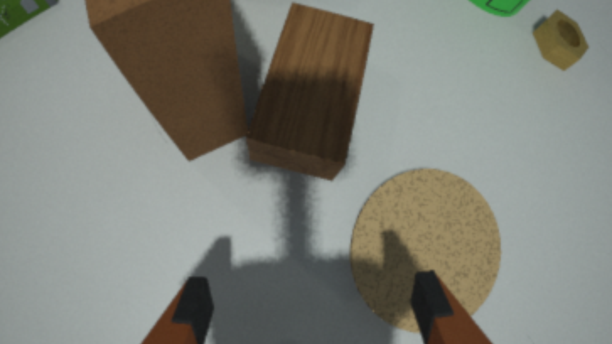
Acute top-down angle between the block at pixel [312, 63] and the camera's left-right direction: 76°
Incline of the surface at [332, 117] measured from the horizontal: 0°
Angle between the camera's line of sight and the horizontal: 76°
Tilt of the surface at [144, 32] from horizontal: 90°
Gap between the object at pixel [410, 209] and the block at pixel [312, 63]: 2 centimetres
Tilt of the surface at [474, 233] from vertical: 90°
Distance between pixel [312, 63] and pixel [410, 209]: 9 centimetres
